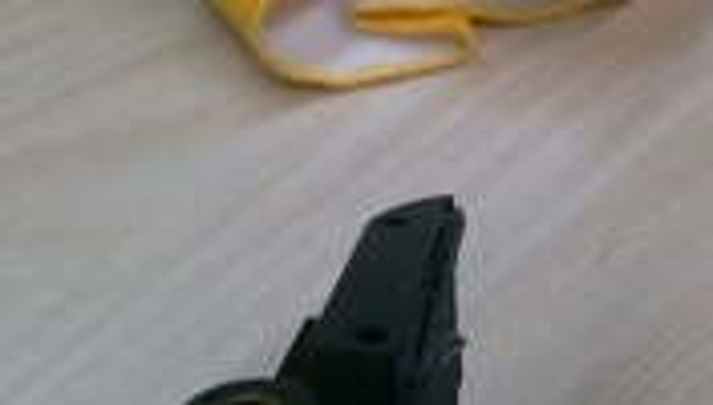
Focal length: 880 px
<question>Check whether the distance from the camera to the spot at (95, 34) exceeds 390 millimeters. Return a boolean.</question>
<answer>False</answer>
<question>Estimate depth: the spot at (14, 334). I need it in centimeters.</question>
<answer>14.8 centimeters.</answer>
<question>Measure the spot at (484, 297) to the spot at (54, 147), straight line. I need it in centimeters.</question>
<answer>8.0 centimeters.</answer>
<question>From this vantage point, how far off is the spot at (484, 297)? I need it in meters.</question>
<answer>0.150 meters.</answer>
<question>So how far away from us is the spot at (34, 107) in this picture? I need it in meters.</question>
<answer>0.174 meters.</answer>
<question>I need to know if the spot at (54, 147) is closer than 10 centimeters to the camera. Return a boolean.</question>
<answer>False</answer>
